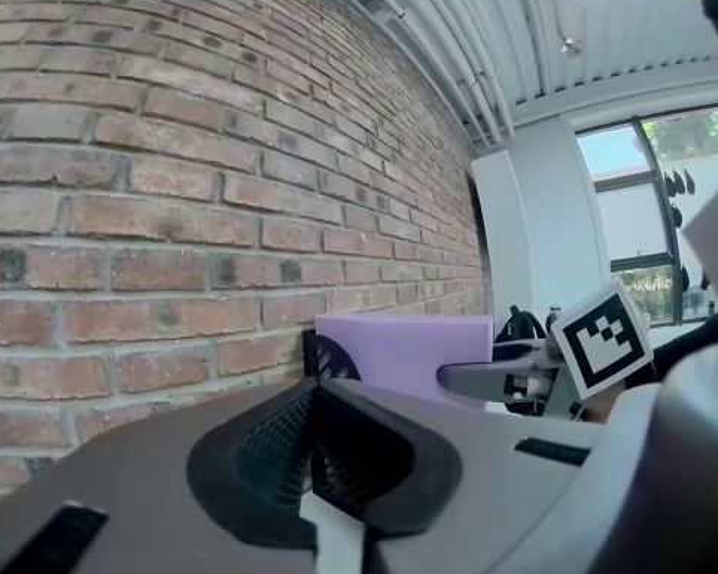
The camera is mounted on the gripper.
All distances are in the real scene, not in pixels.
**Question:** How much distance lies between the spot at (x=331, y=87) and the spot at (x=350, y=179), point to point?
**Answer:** 0.270 metres or so.

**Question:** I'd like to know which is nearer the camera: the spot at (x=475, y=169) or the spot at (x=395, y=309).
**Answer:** Going with the spot at (x=395, y=309).

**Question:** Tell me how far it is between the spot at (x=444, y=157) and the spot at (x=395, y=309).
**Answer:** Approximately 1.009 metres.

